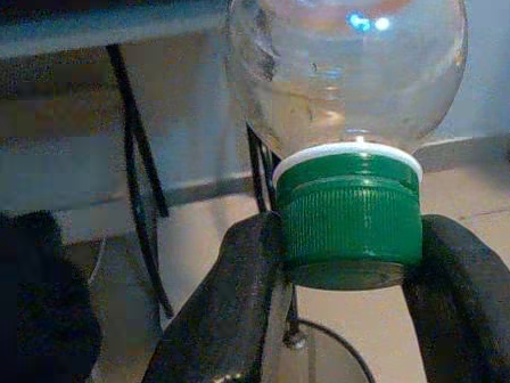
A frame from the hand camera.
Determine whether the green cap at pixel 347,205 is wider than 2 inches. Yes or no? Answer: no
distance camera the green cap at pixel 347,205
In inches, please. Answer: The green cap at pixel 347,205 appears at a camera distance of 3 inches.
